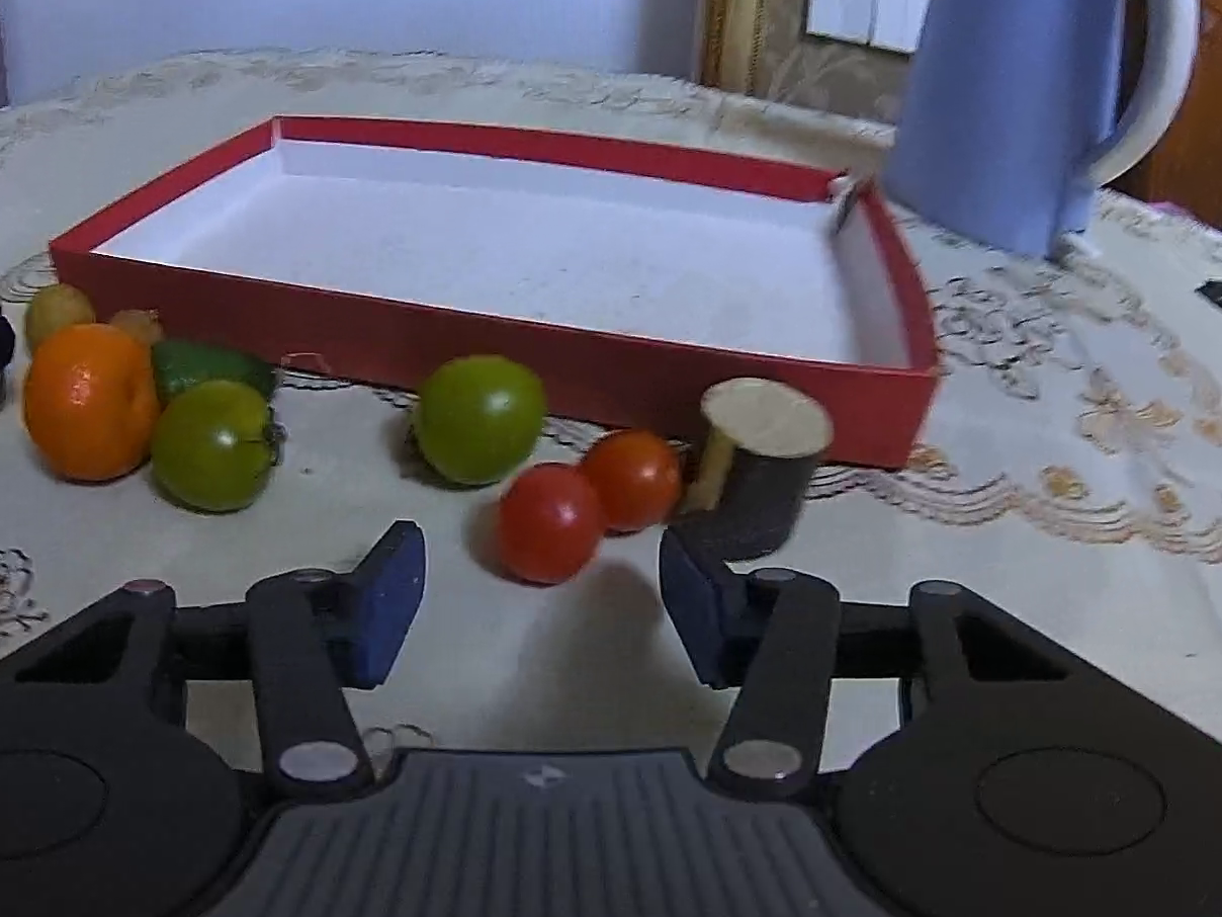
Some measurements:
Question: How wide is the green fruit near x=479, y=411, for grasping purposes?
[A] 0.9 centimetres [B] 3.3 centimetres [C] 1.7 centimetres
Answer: B

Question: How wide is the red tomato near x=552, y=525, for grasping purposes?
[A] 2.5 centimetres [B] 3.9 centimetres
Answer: A

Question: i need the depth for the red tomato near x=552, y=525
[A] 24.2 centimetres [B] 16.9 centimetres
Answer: B

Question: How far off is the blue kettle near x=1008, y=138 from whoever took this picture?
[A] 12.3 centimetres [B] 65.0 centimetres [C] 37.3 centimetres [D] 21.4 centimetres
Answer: C

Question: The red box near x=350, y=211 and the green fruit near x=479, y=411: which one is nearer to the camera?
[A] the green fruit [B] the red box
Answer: A

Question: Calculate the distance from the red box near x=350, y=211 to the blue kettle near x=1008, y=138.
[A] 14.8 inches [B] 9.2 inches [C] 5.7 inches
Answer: A

